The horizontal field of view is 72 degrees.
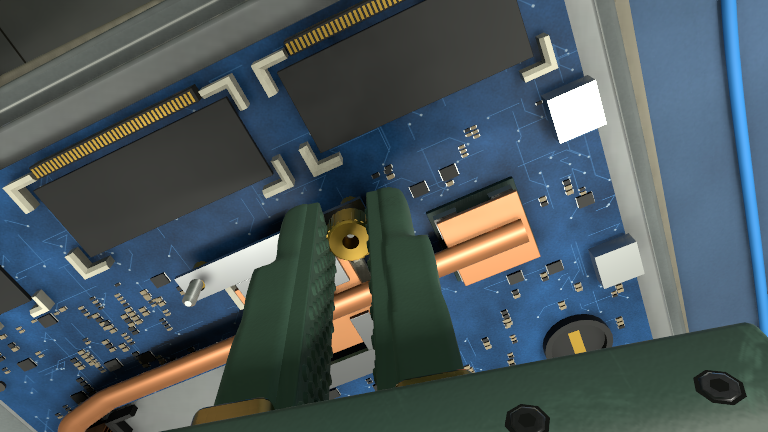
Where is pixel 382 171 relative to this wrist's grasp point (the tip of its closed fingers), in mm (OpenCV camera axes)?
(9, -17, 8)

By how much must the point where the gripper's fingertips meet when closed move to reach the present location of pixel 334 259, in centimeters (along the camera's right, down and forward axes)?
(-0.5, 1.0, 0.2)

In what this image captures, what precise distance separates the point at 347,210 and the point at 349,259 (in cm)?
1.4

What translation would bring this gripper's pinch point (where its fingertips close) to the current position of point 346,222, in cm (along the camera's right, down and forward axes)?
(0.0, -0.1, -1.0)

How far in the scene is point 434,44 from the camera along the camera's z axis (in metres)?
0.142

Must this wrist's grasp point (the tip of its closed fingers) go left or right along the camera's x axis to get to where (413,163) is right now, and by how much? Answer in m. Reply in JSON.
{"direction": "right", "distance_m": 0.019}

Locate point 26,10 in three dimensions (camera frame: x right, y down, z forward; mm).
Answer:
(-600, -345, 880)

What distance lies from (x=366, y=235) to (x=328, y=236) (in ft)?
0.034

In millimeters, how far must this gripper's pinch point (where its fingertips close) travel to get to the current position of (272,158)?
31

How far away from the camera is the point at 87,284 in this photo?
0.569 feet

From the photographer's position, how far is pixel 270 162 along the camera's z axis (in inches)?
6.17

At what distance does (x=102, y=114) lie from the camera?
153 millimetres

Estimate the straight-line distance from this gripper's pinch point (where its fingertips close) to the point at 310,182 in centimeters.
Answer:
2.0

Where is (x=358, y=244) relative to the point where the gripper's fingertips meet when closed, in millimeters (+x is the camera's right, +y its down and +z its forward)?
(3, 5, -6)

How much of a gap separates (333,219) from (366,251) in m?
0.013

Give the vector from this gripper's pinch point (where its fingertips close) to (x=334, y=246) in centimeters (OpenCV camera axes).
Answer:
(-0.4, 0.6, -0.7)

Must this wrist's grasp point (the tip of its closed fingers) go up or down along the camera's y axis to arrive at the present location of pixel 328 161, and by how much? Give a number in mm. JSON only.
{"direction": "up", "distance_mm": 19}

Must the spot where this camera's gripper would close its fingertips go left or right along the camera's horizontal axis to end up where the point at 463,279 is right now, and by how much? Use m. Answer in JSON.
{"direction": "right", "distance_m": 0.036}

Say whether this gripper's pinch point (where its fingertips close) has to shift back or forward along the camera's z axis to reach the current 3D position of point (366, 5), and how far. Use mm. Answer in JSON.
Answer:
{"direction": "back", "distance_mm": 19}

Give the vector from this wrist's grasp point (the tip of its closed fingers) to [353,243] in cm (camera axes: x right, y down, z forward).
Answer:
(0.1, 0.5, -0.3)
